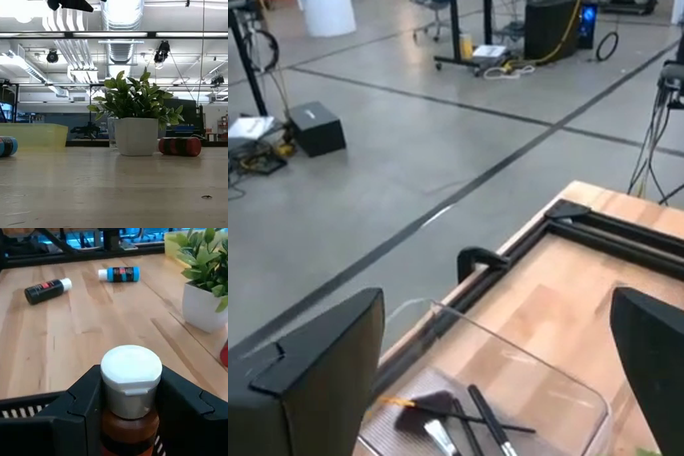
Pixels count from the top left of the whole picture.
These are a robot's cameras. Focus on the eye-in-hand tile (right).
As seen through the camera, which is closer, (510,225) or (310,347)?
(310,347)

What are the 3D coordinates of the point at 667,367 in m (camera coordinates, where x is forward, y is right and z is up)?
(0.082, 0.041, -0.027)

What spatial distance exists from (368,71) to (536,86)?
1.890m

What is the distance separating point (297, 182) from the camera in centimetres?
276.9

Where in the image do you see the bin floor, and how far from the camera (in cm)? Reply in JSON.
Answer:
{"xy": [419, 444], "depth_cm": 44.4}

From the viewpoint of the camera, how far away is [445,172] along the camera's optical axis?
2744 mm

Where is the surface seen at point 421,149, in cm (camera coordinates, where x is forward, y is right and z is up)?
(304.3, -24.3, 55.3)

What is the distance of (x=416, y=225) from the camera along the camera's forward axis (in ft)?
7.528

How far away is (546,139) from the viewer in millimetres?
3043

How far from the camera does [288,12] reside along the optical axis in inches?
252.56

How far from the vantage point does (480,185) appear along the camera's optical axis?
2.573 metres

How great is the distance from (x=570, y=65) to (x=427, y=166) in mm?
2371

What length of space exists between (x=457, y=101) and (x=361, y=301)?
150.58 inches

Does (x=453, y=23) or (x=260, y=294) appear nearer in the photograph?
(x=260, y=294)

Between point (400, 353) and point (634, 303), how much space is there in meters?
0.461

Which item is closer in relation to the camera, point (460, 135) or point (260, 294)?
point (260, 294)

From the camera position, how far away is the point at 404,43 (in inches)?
212.94

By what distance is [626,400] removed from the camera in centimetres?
47.2
